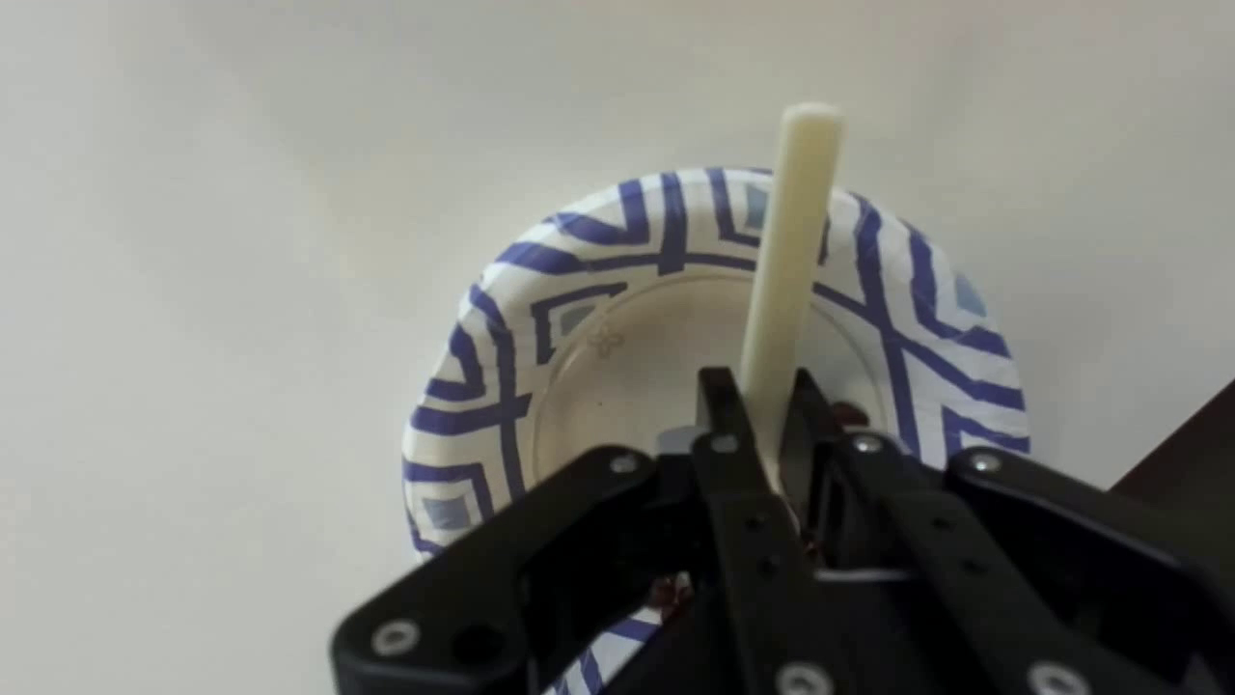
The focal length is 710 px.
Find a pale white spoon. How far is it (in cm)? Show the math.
Pixel: (792, 231)
Edges: (753, 288), (810, 298)
Span in the image = √((810 − 753)² + (298 − 288)²) = 58 px
Physical span ≈ 1.2 cm
Depth = focal length × physical span / span in the image = 710 × 1.2 / 58 = 14.7 cm
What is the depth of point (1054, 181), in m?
0.197
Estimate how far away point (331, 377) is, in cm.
20.2
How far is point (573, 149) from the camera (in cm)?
19.2
